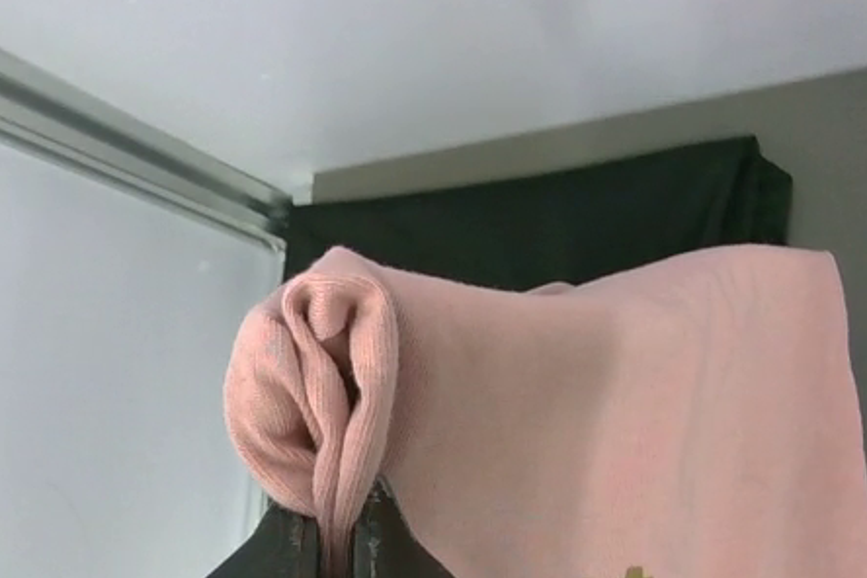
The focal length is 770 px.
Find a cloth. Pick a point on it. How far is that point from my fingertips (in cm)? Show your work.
Where the fingertips would meet: at (339, 494), depth: about 14.9 cm
Cloth: at (578, 227), depth: about 32.9 cm
Ahead = object depth - fingertip depth = 32.9 - 14.9 = 18.0 cm
Right of the fingertips: about 10.5 cm
Down from the fingertips: about -9.2 cm
Straight-line distance = sqrt(ahead^2 + right^2 + down^2) = sqrt(18.0^2 + 10.5^2 + (-9.2)^2) = 22.8 cm
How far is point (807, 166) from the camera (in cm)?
29.0
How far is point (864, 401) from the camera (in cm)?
27.0
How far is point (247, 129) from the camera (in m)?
0.393
